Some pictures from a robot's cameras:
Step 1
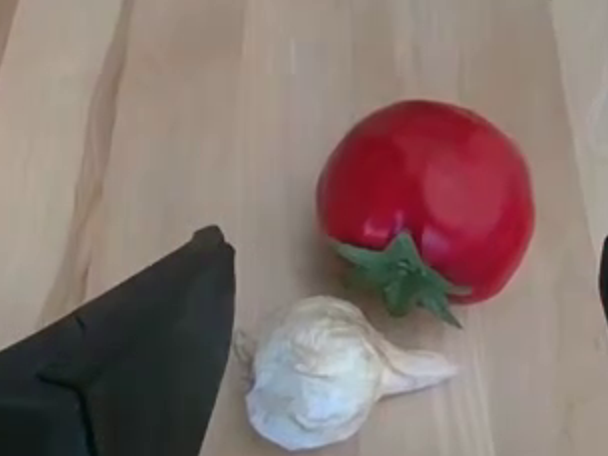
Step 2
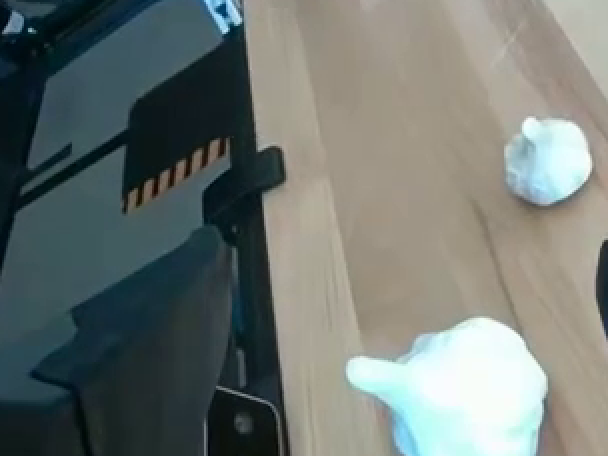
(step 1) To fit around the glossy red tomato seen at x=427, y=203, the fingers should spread 6.5 cm.
